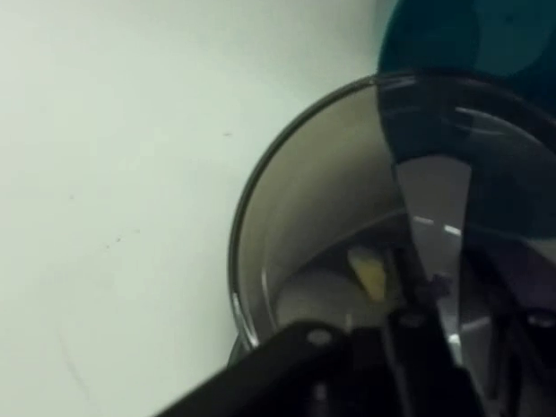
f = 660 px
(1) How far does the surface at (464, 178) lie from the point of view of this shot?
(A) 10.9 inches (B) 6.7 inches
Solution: (B)
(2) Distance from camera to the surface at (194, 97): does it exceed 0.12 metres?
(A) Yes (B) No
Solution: (A)
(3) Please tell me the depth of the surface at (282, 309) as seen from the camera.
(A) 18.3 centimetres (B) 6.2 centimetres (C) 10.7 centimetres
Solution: (A)
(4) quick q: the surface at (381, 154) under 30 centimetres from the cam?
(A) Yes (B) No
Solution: (A)
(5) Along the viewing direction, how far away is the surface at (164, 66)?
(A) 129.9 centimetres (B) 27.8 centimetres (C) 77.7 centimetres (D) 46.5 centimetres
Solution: (B)
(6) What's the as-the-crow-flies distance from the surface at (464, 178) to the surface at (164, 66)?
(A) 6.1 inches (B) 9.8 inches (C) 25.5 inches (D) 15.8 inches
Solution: (A)
